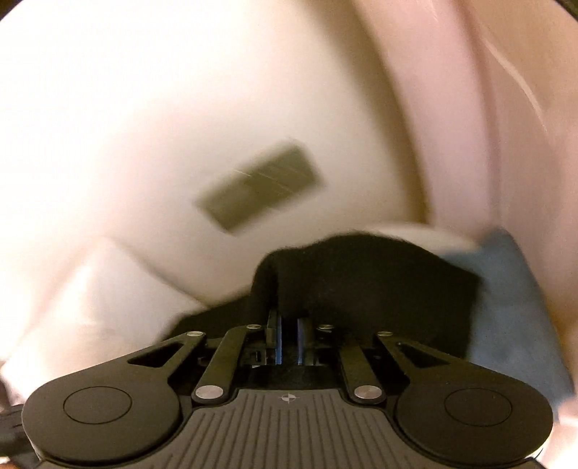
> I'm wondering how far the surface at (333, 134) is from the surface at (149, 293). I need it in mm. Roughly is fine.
354 mm
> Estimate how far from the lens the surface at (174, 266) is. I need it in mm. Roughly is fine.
397 mm
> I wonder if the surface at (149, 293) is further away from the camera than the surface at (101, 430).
Yes
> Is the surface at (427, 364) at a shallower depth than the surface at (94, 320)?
Yes
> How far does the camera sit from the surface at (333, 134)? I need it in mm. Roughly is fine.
278 mm
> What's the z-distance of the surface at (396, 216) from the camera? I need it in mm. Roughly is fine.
381 mm
